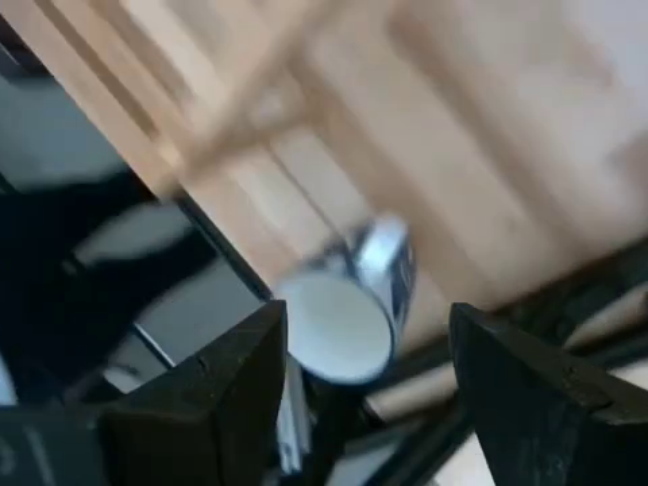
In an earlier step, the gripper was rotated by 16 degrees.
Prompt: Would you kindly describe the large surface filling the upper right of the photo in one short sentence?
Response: It is a light brown surface that looks like wood, with pale streaks of reflected light.

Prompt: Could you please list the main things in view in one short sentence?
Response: There is a white and blue mug, a light wooden surface, and two dark gripper fingers.

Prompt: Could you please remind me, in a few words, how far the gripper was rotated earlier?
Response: By 16 degrees

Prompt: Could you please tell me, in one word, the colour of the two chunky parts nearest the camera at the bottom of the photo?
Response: Black

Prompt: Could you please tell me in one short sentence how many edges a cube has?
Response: A cube has twelve edges.

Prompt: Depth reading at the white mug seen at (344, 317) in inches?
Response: 10.3 in.

